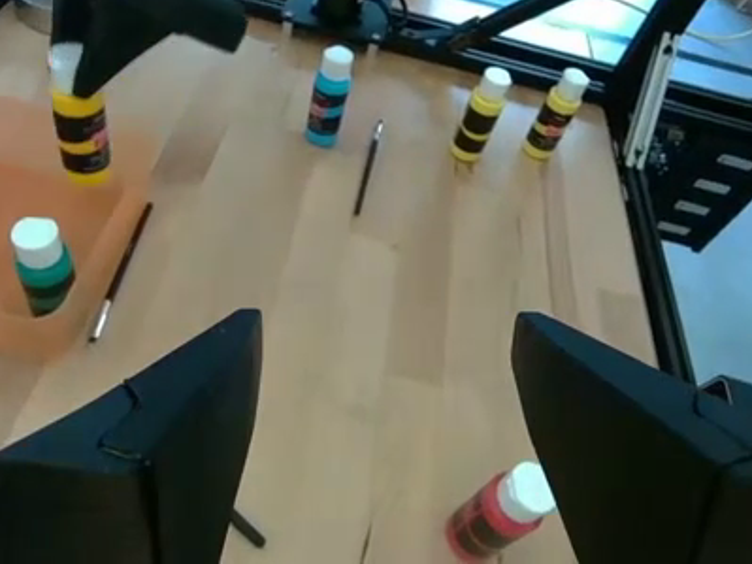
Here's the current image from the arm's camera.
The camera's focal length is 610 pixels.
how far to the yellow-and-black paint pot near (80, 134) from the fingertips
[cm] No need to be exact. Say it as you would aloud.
Thirty-six centimetres

